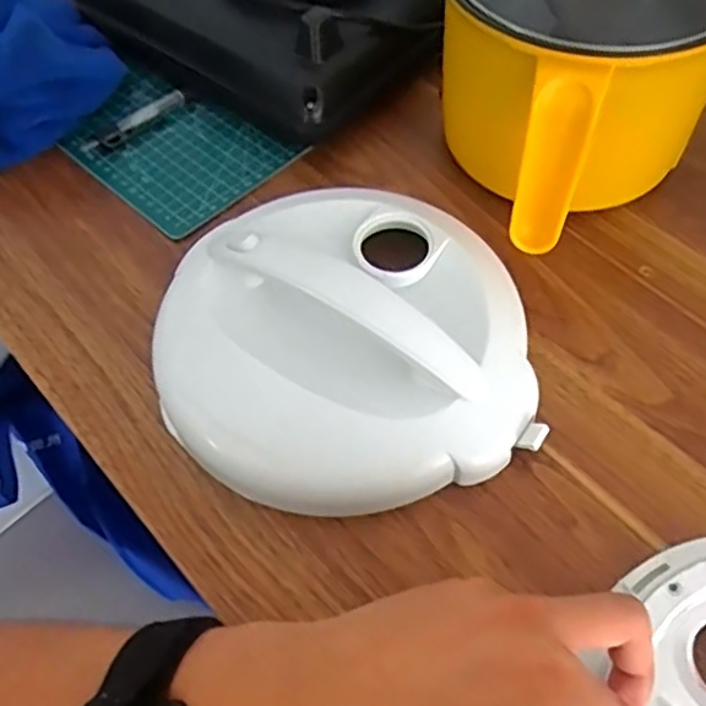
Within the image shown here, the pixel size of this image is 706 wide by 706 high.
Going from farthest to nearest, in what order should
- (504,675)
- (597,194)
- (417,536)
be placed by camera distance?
(597,194)
(417,536)
(504,675)

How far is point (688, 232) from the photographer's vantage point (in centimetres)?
45.4

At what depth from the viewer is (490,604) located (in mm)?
259

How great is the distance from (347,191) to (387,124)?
10.3 cm

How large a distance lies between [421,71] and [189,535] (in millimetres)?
366

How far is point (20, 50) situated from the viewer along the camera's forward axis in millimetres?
483

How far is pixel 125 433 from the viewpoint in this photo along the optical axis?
39.2cm

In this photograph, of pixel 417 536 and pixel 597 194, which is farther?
pixel 597 194

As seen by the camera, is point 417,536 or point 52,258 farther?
point 52,258

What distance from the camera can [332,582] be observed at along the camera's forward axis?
0.343 meters

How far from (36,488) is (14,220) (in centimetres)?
78.9

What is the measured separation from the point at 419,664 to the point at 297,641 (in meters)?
0.044

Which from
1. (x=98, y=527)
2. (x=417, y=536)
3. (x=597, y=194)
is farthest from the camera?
(x=98, y=527)

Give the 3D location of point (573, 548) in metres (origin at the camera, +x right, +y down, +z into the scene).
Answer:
(0.104, 0.093, 0.345)

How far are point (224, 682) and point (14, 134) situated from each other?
41.1cm

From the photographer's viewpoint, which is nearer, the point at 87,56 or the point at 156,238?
the point at 156,238

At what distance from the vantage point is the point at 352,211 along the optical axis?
42.6cm

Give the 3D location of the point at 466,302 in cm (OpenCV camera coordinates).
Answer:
(6.1, -2.7, 39.3)

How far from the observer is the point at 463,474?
36.1 centimetres

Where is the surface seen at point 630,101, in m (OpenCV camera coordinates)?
(0.144, -0.131, 0.378)

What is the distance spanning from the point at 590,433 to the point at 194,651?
22.8 centimetres

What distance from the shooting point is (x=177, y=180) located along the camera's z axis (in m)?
0.495

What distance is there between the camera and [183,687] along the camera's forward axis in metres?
0.245
